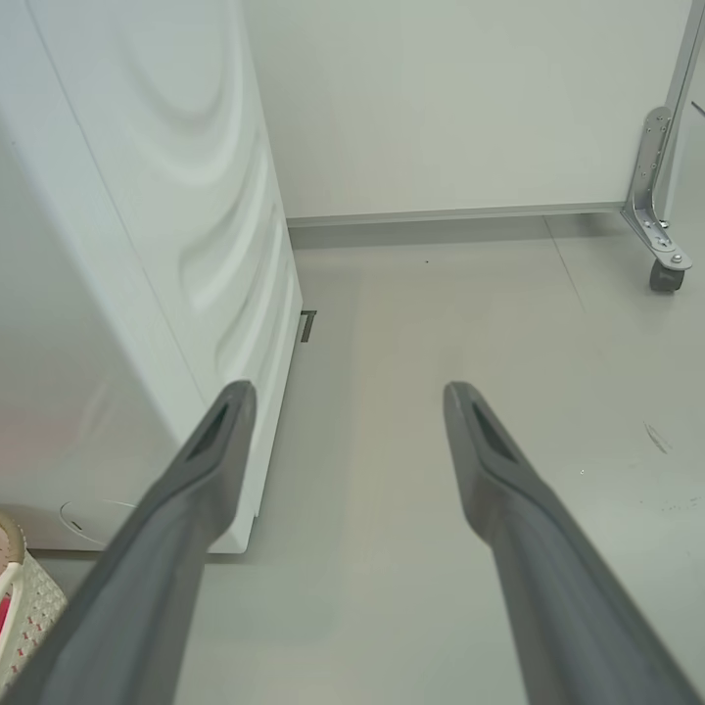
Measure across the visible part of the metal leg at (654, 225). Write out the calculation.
True size: about 25.4 cm
Opposite edges: (643, 131), (663, 291)
Size in pixels = sqrt((663 - 643)^2 + (291 - 131)^2) = 161 px
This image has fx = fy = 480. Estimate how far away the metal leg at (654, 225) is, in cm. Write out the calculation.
Depth = focal length * true size / size in pixels = 480 * 25.4 / 161 = 75.7 cm
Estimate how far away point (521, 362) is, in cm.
67.8
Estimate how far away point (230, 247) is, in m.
0.48
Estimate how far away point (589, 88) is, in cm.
69.5
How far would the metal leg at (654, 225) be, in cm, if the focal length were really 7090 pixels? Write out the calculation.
Depth = focal length * true size / size in pixels = 7090 * 25.4 / 161 = 1118.5 cm
